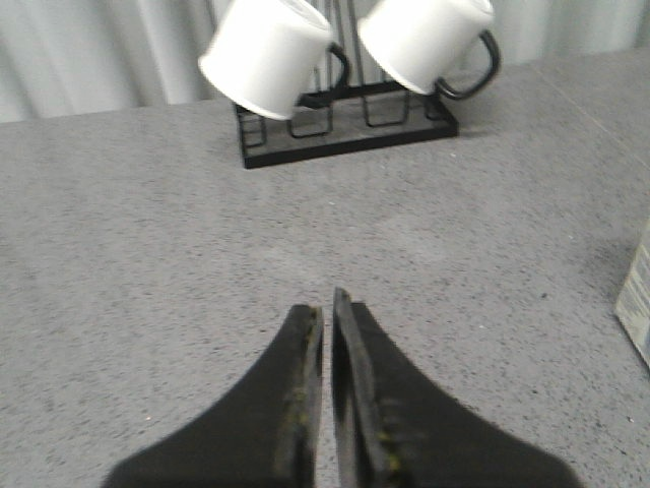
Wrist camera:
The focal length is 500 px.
**Question:** How far into the scene is point (298, 27), counting from the camera?
1: 65.6cm
2: 39.8cm
**Answer:** 2

**Question:** Of point (587, 297) and point (590, 217), which is a longer way from the camera?
1: point (587, 297)
2: point (590, 217)
**Answer:** 2

**Question:** In terms of distance from the camera, does point (625, 461) exceed point (343, 375)?
1: No
2: Yes
**Answer:** 2

**Question:** From the camera, how far is point (83, 286)?
1: 38.8cm
2: 64.3cm
3: 106.6cm
4: 23.4cm
**Answer:** 1

**Question:** Where along the depth axis is point (444, 224), counting from the camera?
1: 41.7cm
2: 171.6cm
3: 84.6cm
4: 20.6cm
**Answer:** 1

